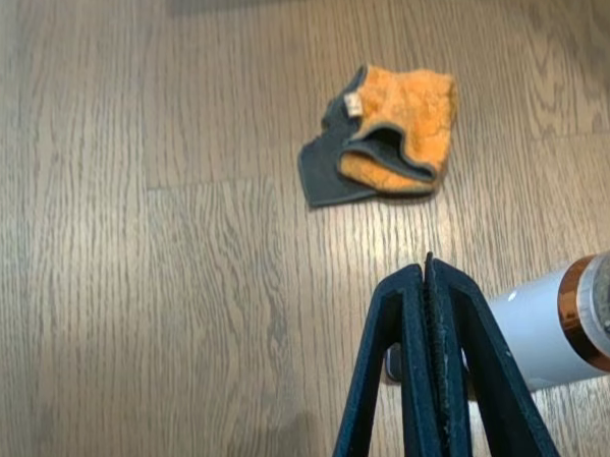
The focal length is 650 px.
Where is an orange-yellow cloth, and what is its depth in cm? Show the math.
Position in the image: (407, 99)
Edges: (360, 121), (450, 141)
Span in pixels = sqrt((450 - 360)**2 + (141 - 121)**2) = 92 px
Real span ~ 8.3 cm
Distance from the camera = focal length * real span / span in pixels = 650 * 8.3 / 92 = 58.6 cm
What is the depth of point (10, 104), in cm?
66.4
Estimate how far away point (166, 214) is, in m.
0.64
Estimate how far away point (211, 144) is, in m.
0.65
